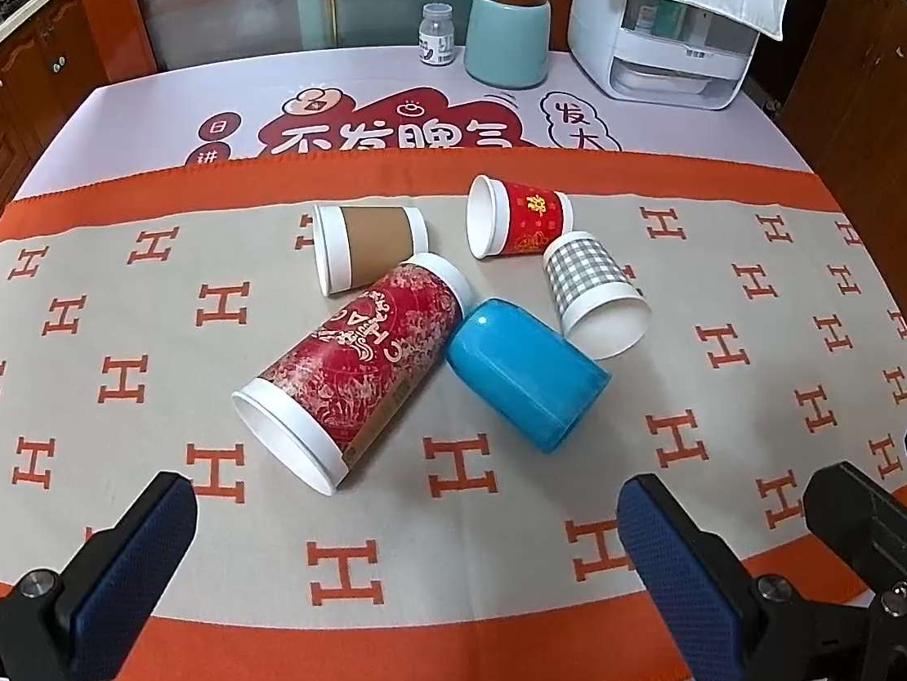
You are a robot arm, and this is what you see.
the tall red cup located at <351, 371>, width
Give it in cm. Just about 7.8 centimetres.
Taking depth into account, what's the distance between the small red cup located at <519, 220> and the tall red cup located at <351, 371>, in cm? approx 20.9 centimetres
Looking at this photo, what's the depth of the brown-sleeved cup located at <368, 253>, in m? 0.406 metres from the camera.
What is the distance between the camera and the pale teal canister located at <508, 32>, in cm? I'd estimate 57.3 centimetres.
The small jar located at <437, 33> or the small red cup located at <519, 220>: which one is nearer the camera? The small red cup is nearer the lens.
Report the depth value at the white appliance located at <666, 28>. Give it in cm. The white appliance located at <666, 28> sits about 55.1 centimetres away.
